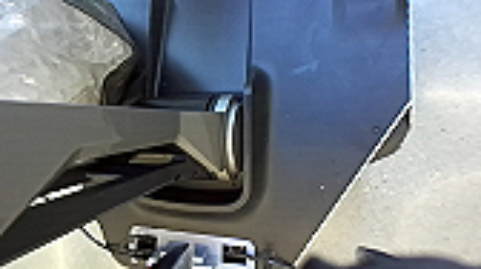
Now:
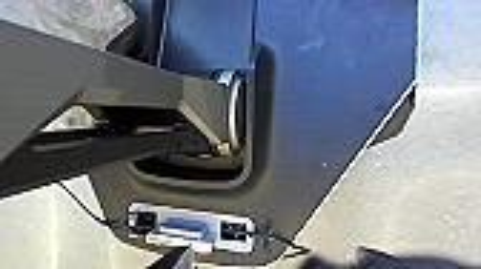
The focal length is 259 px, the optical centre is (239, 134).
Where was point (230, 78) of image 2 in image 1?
[227, 104]
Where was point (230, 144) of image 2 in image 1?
[228, 170]
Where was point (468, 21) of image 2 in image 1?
[460, 35]
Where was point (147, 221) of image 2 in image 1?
[147, 244]
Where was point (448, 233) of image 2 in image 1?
[451, 246]
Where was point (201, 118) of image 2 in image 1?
[198, 149]
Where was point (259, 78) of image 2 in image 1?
[256, 101]
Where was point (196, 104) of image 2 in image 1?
[192, 136]
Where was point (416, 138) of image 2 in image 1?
[415, 152]
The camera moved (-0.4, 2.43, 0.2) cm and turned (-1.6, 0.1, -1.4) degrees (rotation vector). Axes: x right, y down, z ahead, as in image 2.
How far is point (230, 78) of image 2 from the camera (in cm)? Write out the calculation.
Match in image 1: (227, 104)
Lens distortion: small
Without the rotation = (227, 104) rotated by (1.6, -0.1, 1.4) degrees = (227, 96)
Parallax in y = 96 - 78 = 18 px
Pixels from centre = 96 - 134 = -38 px
Depth = (focal length · move down - pixels from centre · move ahead) / parallax = (259 · 2.43 - (-38) · 0.2) / 18 = (629.37 - (-7.6)) / 18 = 636.97 / 18 = 35.4 cm
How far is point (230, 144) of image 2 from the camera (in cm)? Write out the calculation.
Match in image 1: (228, 170)
Lens distortion: small
Without the rotation = (228, 170) rotated by (1.6, -0.1, 1.4) degrees = (227, 162)
Parallax in y = 162 - 144 = 18 px
Pixels from centre = 162 - 134 = 28 px
Depth = (focal length · move down - pixels from centre · move ahead) / parallax = (259 · 2.43 - 28 · 0.2) / 18 = (629.37 - 5.6) / 18 = 623.77 / 18 = 34.7 cm
